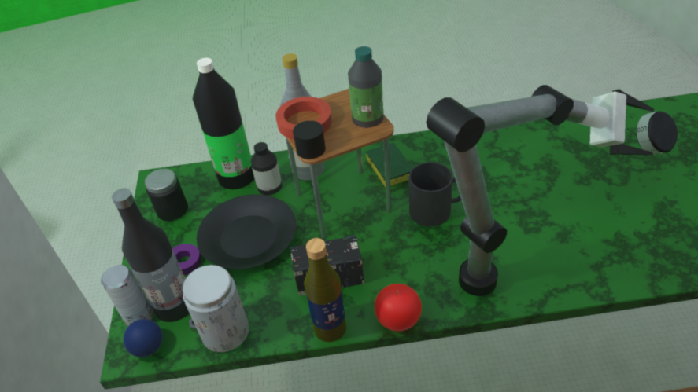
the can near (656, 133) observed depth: 1.19 m.
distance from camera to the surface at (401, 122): 2.95 m.
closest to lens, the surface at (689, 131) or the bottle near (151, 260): The bottle near (151, 260).
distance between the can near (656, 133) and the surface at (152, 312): 1.04 m.
